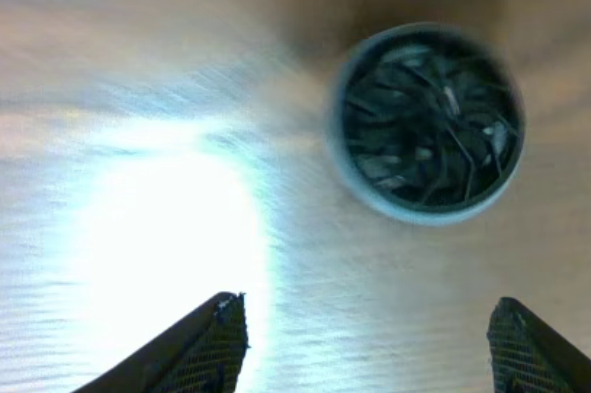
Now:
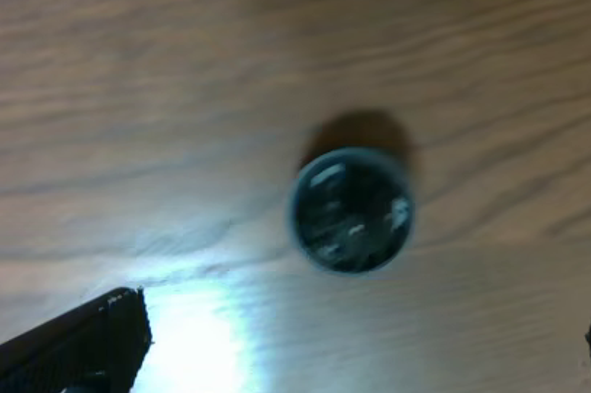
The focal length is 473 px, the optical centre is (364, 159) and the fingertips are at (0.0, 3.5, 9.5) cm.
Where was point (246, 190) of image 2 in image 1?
[273, 23]
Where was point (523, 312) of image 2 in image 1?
out of view
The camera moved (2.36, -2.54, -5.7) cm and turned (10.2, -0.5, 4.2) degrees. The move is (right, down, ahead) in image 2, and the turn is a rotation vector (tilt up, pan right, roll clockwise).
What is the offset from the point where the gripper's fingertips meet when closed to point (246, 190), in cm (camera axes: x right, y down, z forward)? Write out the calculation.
Same point in image 1: (273, 23)
Lens distortion: small
Without the rotation = (273, 23) rotated by (-10.2, 0.5, -4.2) degrees = (274, 117)
Shift in y = 117 - 190 = -73 px
Pixels from centre = 117 - 159 = -42 px
Depth = (focal length * move down - pixels from centre * move ahead) / shift = (473 * (-2.54) - (-42) * (-5.7)) / (-73) = (-1201.42 - 239.4) / (-73) = -1440.82 / (-73) = 19.7 cm
Right of the camera = (x - centre x) * depth / focal length = (246 - 364) * 19.7 / 473 = -4.9 cm
Down from the camera = (y - centre y) * depth / focal length = (190 - 159) * 19.7 / 473 = 1.3 cm
Offset = (right, down, depth) - fingertips = (-4.9, 1.3, 19.7) - (0.0, 3.5, 9.5) = (-4.9, -2.2, 10.2) cm
Between the fingers? no
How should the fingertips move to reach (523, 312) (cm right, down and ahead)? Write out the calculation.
Same point in image 1: out of view, so can't triangulate
Depth by eye: about 22.6 cm
Right of the camera = (x - centre x) * depth / focal length = (523 - 364) * 22.6 / 473 = 7.6 cm
Down from the camera = (y - centre y) * depth / focal length = (312 - 159) * 22.6 / 473 = 7.3 cm
Offset = (right, down, depth) - fingertips = (7.6, 7.3, 22.6) - (0.0, 3.5, 9.5) = (7.6, 3.8, 13.1) cm
Between the fingers? no
